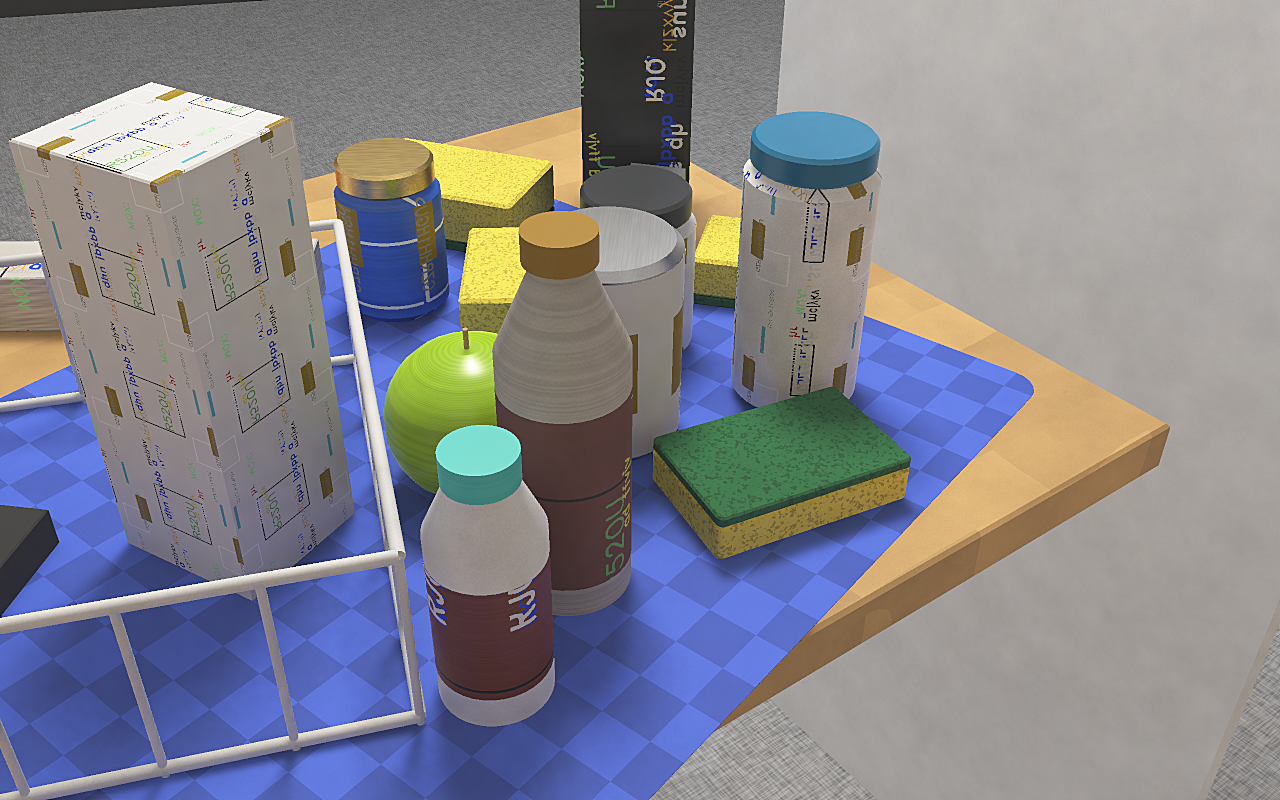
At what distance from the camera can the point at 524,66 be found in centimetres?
334.7

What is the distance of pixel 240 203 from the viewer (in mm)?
472

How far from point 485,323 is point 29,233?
7.220ft

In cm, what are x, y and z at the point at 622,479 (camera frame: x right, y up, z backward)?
(-0.7, -3.3, -51.7)

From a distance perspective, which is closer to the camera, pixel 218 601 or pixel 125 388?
pixel 125 388

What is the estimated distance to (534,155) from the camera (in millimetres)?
938

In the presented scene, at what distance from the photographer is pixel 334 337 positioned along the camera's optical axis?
726 millimetres

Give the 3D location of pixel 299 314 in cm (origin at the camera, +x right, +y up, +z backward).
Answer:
(-14.1, 3.5, -52.0)

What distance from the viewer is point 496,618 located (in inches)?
18.09

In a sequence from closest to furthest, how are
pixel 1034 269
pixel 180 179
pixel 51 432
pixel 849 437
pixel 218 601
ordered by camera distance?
1. pixel 180 179
2. pixel 218 601
3. pixel 849 437
4. pixel 51 432
5. pixel 1034 269

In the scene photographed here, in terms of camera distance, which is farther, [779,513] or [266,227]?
[779,513]

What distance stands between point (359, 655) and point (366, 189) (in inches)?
10.97

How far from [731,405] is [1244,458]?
439mm

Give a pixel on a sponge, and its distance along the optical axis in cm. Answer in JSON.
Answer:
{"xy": [778, 470], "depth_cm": 58.6}

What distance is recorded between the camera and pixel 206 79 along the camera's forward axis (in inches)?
127.87

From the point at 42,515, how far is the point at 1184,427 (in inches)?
29.92

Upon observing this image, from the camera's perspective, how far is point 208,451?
50.4cm

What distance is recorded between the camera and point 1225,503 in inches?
36.05
